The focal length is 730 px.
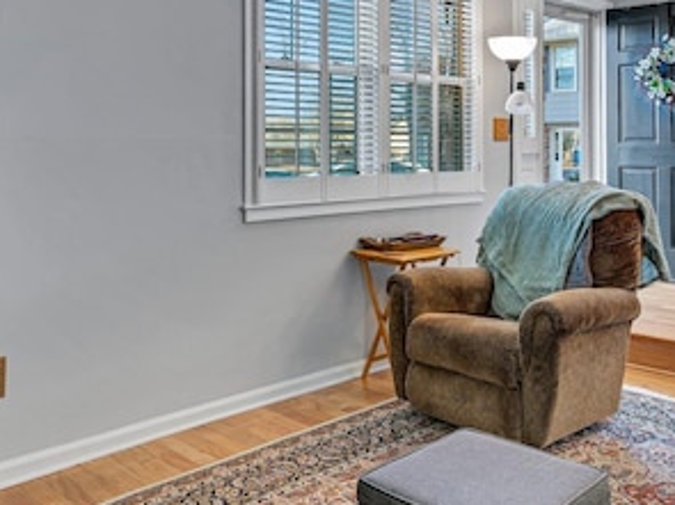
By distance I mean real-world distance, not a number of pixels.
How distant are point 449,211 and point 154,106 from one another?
6.44 feet

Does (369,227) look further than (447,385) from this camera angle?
Yes

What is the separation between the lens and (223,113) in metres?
3.22

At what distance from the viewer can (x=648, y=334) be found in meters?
4.05

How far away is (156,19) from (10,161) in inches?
31.9

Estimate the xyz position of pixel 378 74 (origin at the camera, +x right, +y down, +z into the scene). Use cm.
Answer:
(22, -95, 377)

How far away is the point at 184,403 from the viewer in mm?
3265

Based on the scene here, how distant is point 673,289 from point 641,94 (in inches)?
59.3

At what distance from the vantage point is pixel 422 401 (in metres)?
3.19

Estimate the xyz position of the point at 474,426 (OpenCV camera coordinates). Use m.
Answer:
(0.56, 0.68, 2.98)

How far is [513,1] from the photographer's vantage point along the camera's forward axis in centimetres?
454

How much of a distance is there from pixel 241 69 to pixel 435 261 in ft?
5.15

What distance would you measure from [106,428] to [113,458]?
118 mm

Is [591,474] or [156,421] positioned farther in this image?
[156,421]

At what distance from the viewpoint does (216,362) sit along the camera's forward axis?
11.0 feet

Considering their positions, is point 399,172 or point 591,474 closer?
point 591,474

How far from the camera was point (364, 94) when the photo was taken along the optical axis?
12.3 ft

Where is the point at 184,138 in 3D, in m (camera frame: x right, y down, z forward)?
(-0.64, -0.49, 3.12)

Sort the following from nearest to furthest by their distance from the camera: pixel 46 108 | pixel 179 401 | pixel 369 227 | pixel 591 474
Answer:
pixel 591 474 < pixel 46 108 < pixel 179 401 < pixel 369 227

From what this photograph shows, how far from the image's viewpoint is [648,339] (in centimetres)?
401

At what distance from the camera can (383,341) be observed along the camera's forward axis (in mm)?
4012

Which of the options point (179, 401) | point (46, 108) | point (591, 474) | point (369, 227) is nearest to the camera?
point (591, 474)

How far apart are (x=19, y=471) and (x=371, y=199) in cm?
197
